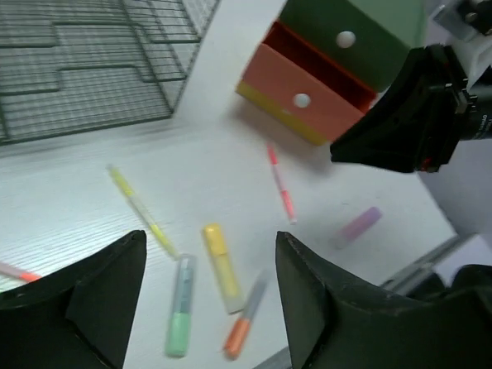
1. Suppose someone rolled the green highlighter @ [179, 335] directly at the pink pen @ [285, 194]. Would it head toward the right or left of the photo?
right
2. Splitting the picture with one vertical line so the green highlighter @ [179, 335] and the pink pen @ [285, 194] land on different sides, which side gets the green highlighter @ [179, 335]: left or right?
left
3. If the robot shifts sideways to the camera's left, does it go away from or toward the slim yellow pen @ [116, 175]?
toward
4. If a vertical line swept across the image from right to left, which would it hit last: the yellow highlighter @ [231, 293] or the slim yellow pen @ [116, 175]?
the slim yellow pen
